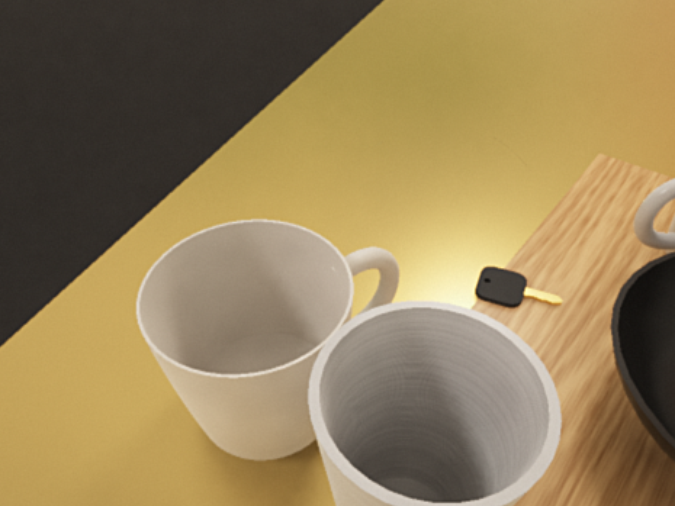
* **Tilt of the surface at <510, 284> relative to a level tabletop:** 0 deg
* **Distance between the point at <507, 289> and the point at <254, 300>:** 15 cm
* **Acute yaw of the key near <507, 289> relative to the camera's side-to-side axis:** 23 deg
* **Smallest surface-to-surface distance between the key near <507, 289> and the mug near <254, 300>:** 7 cm
